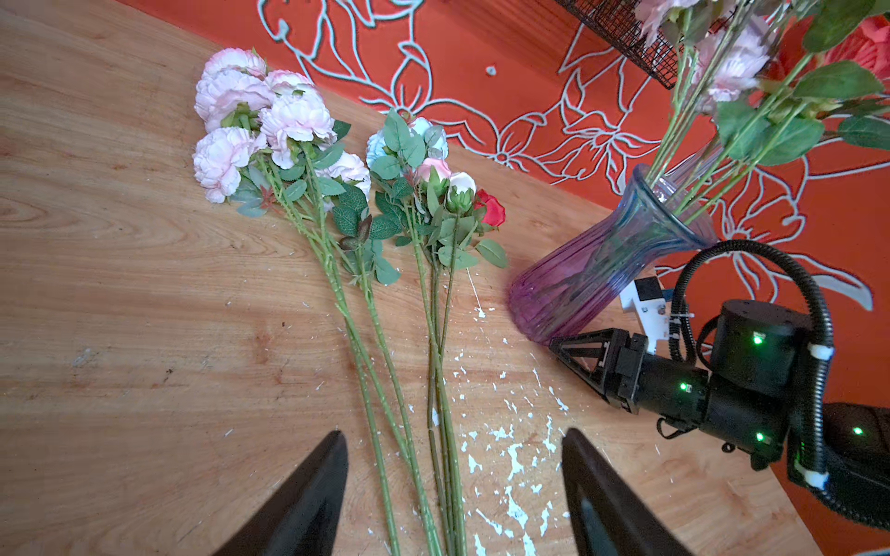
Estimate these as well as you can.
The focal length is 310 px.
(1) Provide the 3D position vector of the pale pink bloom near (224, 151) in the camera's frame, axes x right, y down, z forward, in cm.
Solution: (-21.2, -10.0, 28.8)
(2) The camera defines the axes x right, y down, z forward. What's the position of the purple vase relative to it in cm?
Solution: (14.8, 1.8, 38.3)
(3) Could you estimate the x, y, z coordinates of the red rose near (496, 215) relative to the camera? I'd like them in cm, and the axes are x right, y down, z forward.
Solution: (6.8, -7.5, 48.1)
